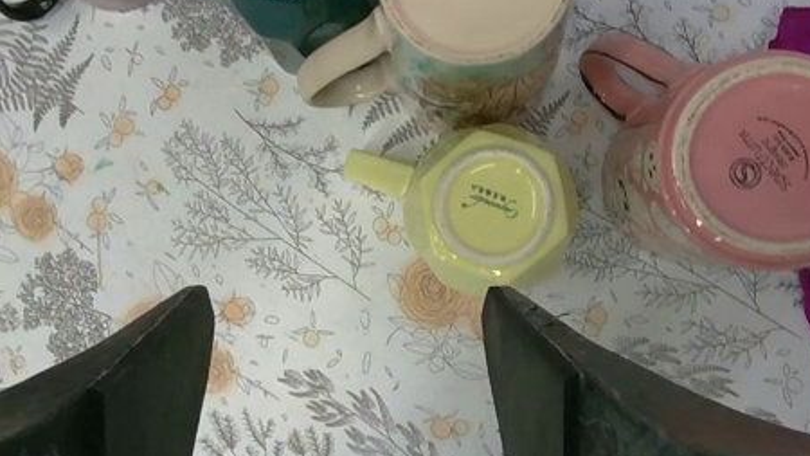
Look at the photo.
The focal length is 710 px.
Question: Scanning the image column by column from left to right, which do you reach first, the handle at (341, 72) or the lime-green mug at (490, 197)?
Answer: the handle

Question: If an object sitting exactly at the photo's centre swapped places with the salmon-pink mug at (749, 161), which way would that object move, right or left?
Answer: right

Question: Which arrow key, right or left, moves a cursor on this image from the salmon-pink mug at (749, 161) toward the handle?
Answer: left

